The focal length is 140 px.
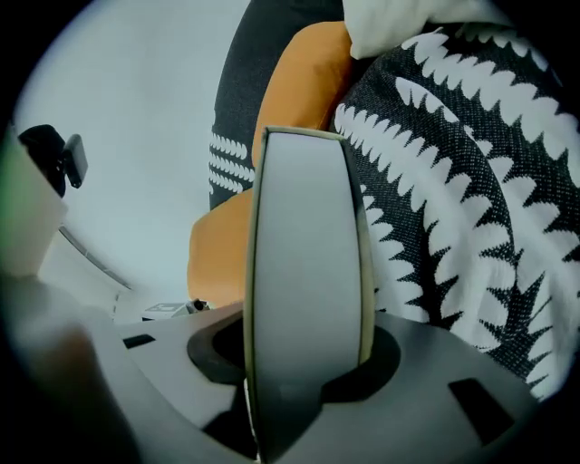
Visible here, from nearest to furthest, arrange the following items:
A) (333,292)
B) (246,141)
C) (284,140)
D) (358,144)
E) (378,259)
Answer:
(333,292), (284,140), (378,259), (358,144), (246,141)

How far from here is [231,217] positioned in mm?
420

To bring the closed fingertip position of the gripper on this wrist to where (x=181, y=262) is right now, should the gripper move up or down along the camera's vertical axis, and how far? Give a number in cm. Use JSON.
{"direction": "down", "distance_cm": 21.6}

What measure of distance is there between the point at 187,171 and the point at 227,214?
0.28m

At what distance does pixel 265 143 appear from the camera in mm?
79

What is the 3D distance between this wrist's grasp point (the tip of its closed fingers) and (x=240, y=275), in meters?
0.28

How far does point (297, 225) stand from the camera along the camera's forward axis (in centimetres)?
6.6

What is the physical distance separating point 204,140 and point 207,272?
0.47 m

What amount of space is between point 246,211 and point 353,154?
0.32 m

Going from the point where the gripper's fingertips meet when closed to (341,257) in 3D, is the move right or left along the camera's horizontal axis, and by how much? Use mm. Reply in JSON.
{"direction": "right", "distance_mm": 31}

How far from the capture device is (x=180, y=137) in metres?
0.35

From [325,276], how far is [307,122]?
0.24 m

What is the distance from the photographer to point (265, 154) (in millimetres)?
76

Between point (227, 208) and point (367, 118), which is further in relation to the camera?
point (227, 208)

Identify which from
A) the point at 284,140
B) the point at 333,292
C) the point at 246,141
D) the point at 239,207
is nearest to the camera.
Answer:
the point at 333,292

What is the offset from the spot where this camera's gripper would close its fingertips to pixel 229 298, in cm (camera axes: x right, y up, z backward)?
(-18.2, -14.9, -26.2)

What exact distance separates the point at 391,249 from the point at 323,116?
227 mm

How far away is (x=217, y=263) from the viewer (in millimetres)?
409

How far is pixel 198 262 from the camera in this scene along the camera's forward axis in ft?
1.57

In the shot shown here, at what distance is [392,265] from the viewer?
0.315ft

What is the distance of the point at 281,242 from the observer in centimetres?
6.4

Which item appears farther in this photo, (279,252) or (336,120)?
(336,120)

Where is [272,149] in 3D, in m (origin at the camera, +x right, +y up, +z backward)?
(-0.012, 0.051, -0.077)

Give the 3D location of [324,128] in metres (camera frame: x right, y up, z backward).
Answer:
(0.057, 0.183, -0.206)

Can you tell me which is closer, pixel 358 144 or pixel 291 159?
pixel 291 159

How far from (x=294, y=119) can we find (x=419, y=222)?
229 millimetres

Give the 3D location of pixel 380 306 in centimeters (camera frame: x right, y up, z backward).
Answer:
(7.8, -6.7, -10.1)
